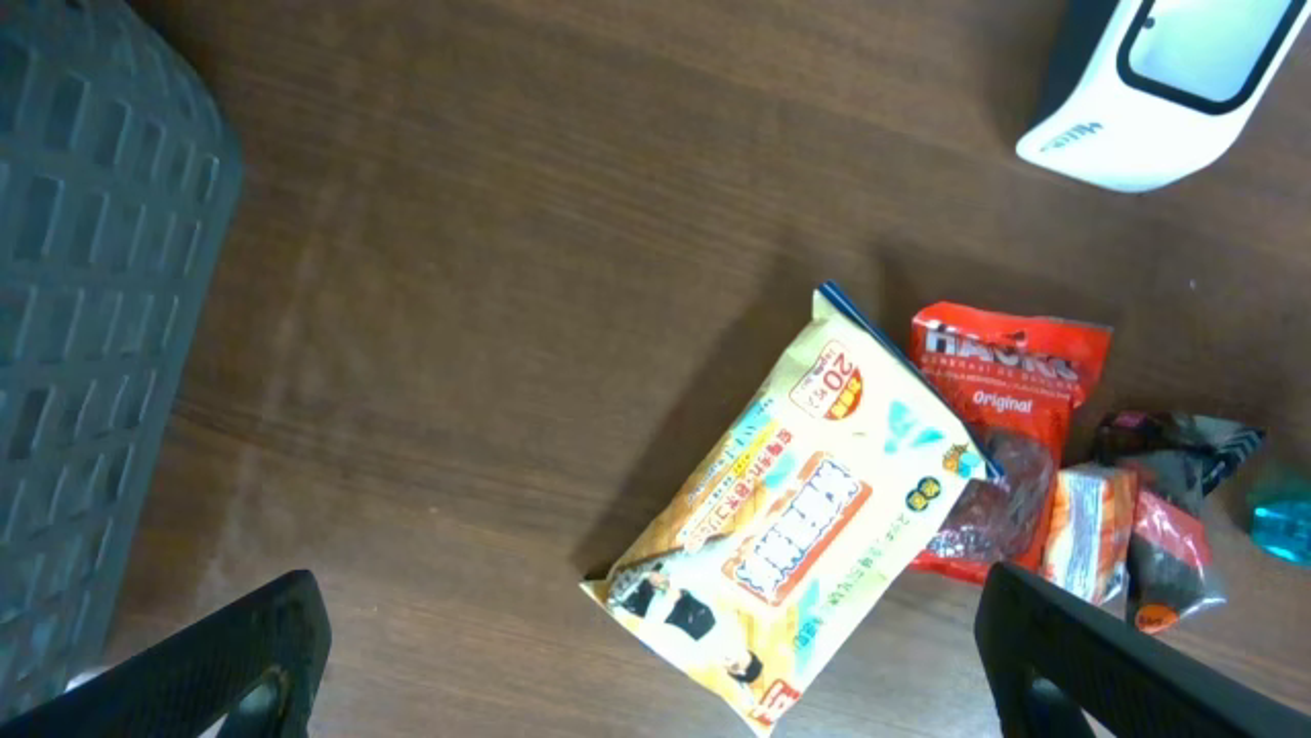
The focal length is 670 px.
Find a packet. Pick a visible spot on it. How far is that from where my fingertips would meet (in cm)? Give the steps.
Where the fingertips would meet: at (650, 606), depth: about 9.5 cm
Packet: at (812, 503), depth: about 34.5 cm
Ahead = object depth - fingertip depth = 34.5 - 9.5 = 25.0 cm
Right of the fingertips: about 8.1 cm
Down from the fingertips: about 3.5 cm
Distance = sqrt(ahead^2 + right^2 + down^2) = sqrt(25.0^2 + 8.1^2 + 3.5^2) = 26.5 cm
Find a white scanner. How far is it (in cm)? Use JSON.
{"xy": [1162, 62], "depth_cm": 32.4}
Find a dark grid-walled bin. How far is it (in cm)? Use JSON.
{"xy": [119, 156], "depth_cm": 23.7}
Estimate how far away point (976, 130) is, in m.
0.389
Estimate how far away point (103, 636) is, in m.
0.352
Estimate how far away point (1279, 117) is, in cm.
40.6
